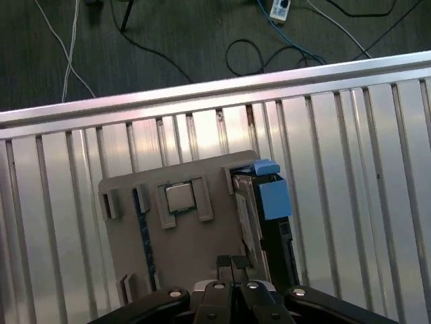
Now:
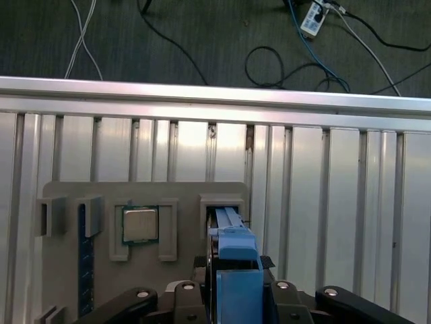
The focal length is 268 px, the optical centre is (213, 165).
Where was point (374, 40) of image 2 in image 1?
[340, 14]
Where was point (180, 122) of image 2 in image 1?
[193, 113]
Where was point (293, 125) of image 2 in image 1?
[282, 99]
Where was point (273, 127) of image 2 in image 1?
[266, 103]
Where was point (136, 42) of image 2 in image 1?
[121, 58]
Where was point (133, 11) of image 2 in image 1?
[113, 30]
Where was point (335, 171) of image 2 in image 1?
[320, 127]
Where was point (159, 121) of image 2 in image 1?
[177, 116]
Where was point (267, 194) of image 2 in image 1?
[271, 156]
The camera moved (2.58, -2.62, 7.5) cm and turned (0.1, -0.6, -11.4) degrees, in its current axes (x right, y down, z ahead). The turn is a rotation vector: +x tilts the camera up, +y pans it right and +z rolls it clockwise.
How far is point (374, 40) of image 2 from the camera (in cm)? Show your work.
Same point in image 1: (340, 14)
Lens distortion: small
Without the rotation = (340, 14) rotated by (-0.1, 0.6, 11.4) degrees = (371, 42)
Shift in x = 371 - 374 = -3 px, too small to triangulate
Depth ≈ 114.7 cm
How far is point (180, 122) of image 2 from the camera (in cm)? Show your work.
Same point in image 1: (193, 113)
Lens distortion: small
Without the rotation = (193, 113) rotated by (-0.1, 0.6, 11.4) degrees = (206, 111)
Shift in x = 206 - 180 = 26 px
Pixels from centre = 206 - 213 = -7 px
Depth = (focal length · move right - pixels from centre · move ahead) / shift = (268 · 2.58 - (-7) · 7.5) / 26 = (691.44 - (-52.5)) / 26 = 743.94 / 26 = 28.6 cm
